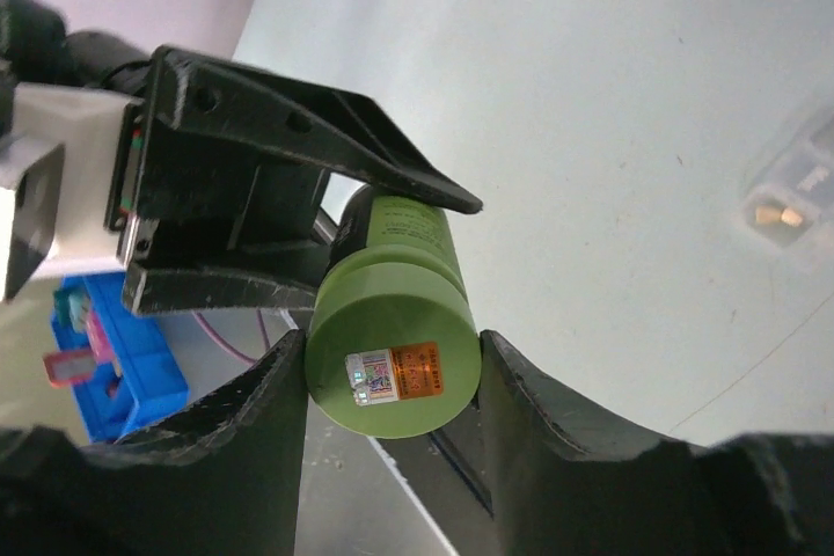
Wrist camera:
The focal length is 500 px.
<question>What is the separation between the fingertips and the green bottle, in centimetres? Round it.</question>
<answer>2 centimeters.</answer>
